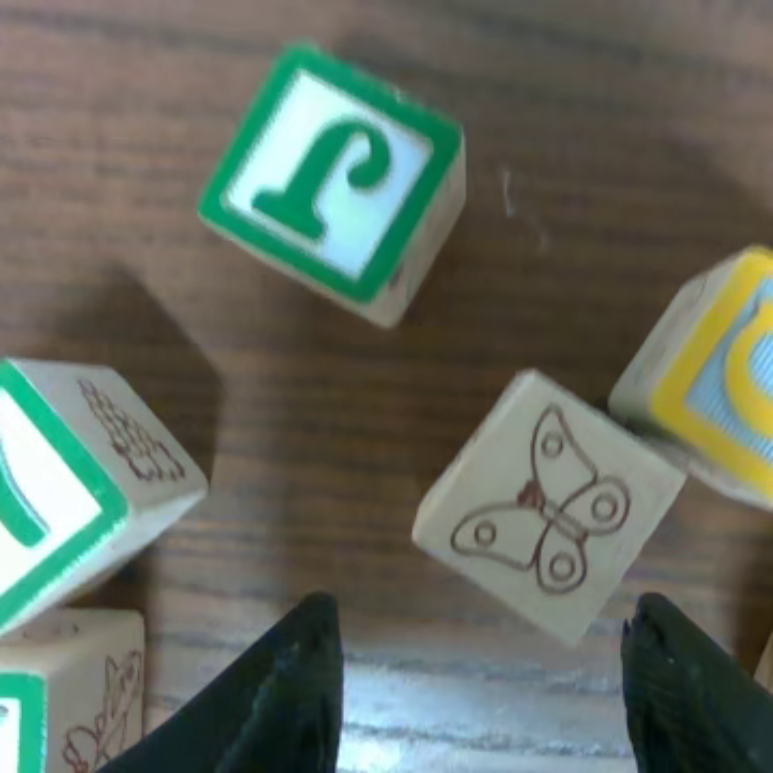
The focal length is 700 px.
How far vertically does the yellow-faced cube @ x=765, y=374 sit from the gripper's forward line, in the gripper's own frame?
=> Moving 0.030 meters up aligns it.
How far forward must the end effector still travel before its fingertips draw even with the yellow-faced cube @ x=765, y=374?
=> 0.020 meters forward.
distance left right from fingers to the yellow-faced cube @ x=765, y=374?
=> Maybe 0.042 meters to the right.
